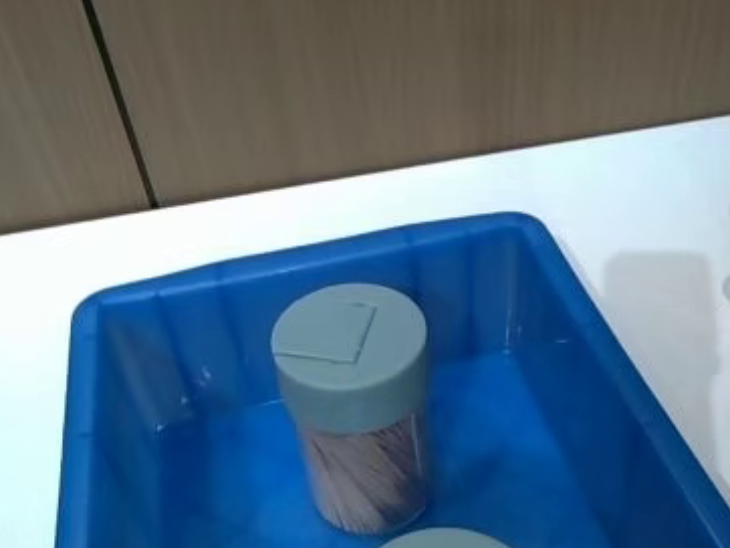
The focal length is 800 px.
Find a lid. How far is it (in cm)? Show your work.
Position in the image: (351, 361)
Opposite edges: (275, 358), (426, 358)
Apparent size = 426 - 275 = 151 px
Actual size ≈ 4.4 cm
Distance from the camera = focal length · actual size / apparent size = 800 · 4.4 / 151 = 23.3 cm
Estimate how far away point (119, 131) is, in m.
0.41
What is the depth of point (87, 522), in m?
0.20
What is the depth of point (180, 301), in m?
0.28
